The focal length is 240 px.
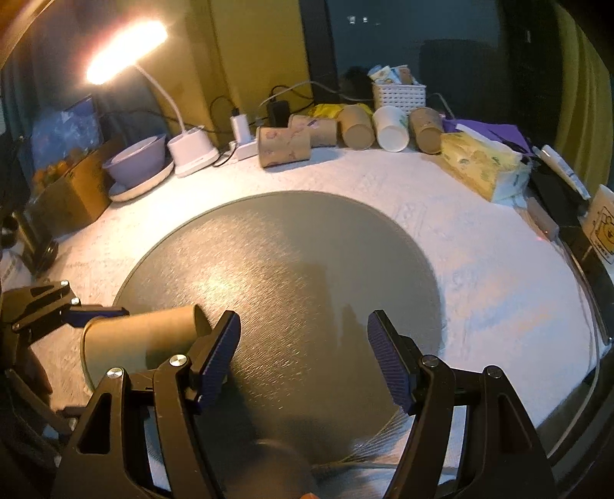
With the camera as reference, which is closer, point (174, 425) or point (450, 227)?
point (174, 425)

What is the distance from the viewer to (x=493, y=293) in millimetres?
148

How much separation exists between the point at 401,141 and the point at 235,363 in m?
0.393

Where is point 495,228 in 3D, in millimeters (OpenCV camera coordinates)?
(212, -25, 196)

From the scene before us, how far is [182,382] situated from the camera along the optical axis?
67 mm

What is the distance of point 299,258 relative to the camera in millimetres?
209

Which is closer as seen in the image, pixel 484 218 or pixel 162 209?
pixel 484 218

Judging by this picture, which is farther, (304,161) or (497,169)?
(304,161)

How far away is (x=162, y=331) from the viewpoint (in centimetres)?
12.0

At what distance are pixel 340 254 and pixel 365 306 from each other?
57mm

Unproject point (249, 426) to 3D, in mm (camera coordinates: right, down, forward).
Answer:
(-32, 105, 111)

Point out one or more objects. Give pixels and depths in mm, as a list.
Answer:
- cup [138,338]: 112 mm
- tissue pack [484,165]: 217 mm
- white basket [399,96]: 355 mm
- bowl [134,157]: 350 mm
- desk lamp [192,150]: 440 mm

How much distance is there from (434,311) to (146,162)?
52.4cm

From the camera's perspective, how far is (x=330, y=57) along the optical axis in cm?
40.7

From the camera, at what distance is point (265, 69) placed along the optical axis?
0.379 meters

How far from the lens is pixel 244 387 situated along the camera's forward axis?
5.15 inches

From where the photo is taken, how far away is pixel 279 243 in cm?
22.9

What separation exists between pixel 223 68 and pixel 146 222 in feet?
1.149
